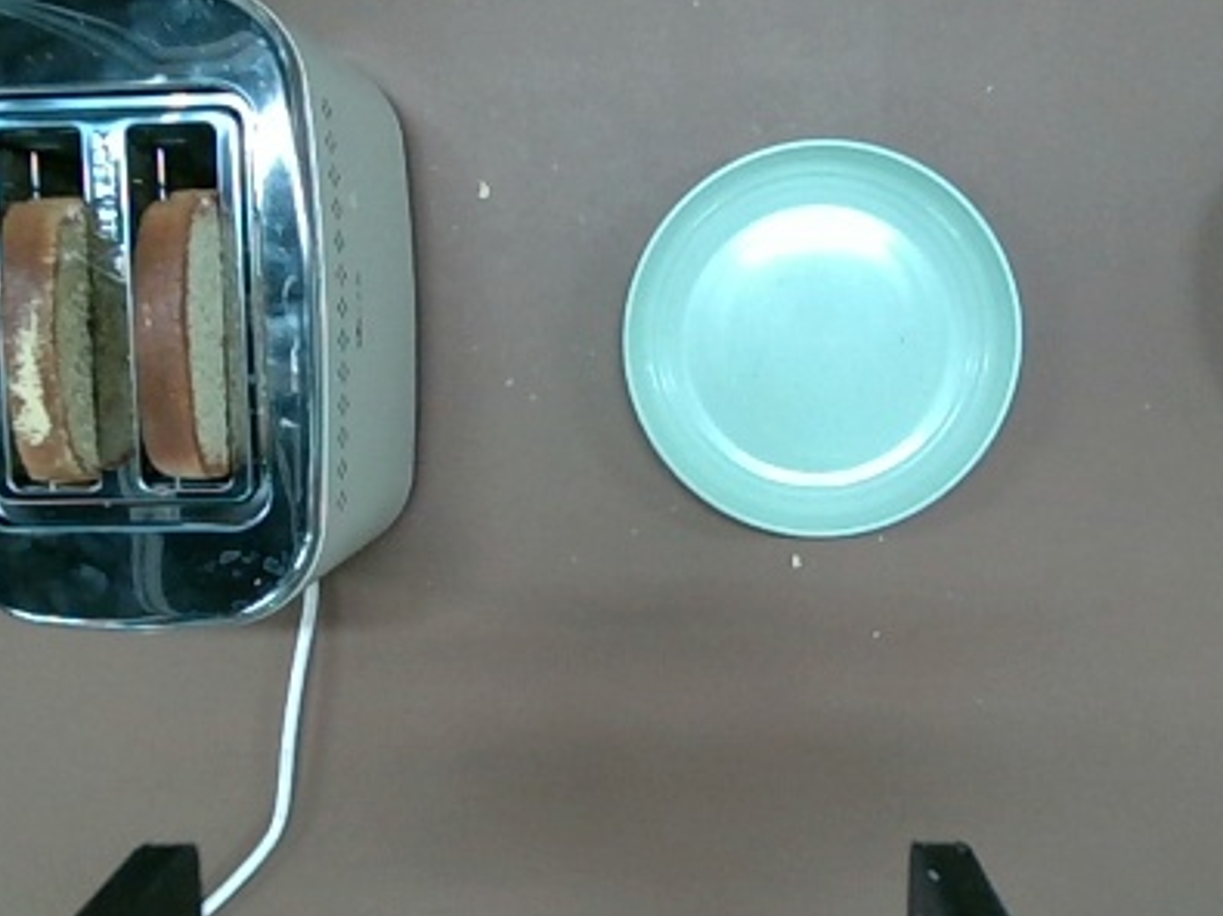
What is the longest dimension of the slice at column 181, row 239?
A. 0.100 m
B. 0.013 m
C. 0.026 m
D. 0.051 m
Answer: A. 0.100 m
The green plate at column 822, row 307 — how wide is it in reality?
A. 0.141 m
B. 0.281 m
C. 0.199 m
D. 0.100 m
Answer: C. 0.199 m
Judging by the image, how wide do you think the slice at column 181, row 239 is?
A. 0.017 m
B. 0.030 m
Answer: B. 0.030 m
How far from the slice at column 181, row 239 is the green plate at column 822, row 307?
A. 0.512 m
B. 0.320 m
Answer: B. 0.320 m
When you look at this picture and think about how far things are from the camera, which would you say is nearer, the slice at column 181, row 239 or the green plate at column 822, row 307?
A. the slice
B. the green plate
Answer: A. the slice
